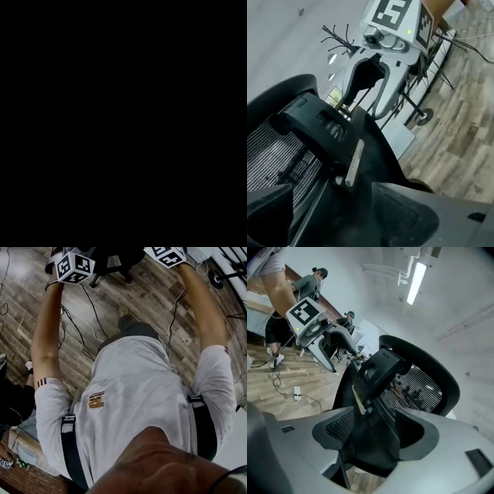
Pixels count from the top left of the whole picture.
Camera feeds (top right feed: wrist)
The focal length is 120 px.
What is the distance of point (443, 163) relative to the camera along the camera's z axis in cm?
152.4

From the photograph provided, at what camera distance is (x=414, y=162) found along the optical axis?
6.204 ft

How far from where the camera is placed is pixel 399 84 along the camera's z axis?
7.19 inches

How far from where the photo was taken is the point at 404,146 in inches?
87.60

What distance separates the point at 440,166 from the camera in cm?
152.7

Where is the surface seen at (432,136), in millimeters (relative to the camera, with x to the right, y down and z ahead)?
(1037, 200, 1985)

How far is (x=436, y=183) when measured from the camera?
1.401 m

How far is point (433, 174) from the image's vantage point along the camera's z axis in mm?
1512

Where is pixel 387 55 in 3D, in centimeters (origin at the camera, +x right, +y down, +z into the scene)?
(3.3, -11.2, 19.0)

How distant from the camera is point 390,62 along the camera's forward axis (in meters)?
0.189

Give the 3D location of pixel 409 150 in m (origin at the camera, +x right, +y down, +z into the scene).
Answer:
(0.699, 0.469, 2.162)

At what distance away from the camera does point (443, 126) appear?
76.83 inches
